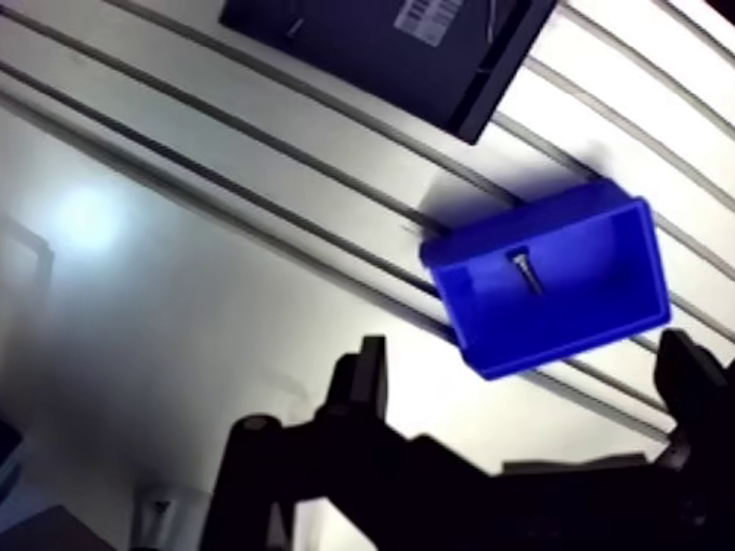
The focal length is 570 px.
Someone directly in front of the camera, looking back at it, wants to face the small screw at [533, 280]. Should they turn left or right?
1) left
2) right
1) left

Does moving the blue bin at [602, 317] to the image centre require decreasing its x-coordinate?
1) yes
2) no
1) yes

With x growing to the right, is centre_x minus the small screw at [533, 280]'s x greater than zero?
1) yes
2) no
2) no

